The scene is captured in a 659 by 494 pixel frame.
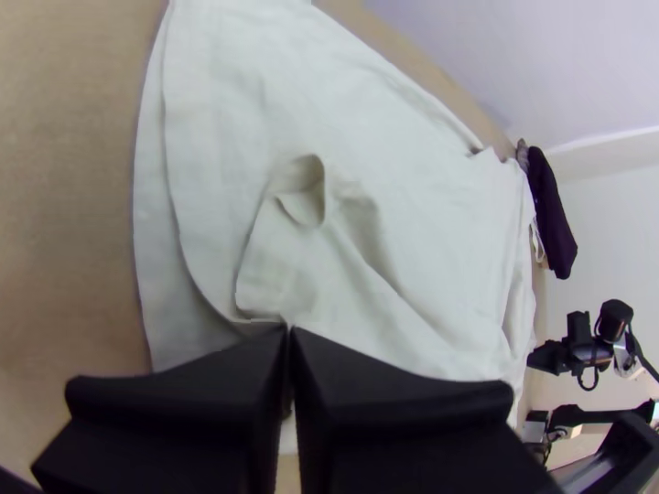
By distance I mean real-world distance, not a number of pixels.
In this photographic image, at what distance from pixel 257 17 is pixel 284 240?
13.8 centimetres

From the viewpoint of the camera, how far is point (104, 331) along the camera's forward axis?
8.5cm

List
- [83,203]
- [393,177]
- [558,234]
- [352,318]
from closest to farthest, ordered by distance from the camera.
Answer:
[83,203] < [352,318] < [393,177] < [558,234]

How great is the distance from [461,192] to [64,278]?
0.313 m

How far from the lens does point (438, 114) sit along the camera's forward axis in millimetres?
278

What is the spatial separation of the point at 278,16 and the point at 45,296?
0.201 meters

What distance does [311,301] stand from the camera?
142mm

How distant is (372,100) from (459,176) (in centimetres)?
13.4

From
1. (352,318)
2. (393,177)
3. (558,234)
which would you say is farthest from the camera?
(558,234)

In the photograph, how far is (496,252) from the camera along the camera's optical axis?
345mm

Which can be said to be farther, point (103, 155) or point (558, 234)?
point (558, 234)

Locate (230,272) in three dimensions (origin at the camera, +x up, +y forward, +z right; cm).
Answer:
(-1.0, 12.0, -3.9)

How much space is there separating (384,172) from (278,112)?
85mm

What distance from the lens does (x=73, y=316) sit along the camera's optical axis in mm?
78

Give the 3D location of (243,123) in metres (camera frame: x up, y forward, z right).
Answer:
(0.058, 0.135, -0.039)

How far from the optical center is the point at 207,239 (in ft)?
0.382

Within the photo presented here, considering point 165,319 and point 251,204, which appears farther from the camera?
point 251,204

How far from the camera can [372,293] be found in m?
0.164

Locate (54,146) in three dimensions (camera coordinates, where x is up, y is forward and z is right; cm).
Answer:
(3.8, 7.7, -9.7)

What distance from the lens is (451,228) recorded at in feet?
0.859

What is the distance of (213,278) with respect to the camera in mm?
116

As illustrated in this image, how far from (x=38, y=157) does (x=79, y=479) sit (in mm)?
107
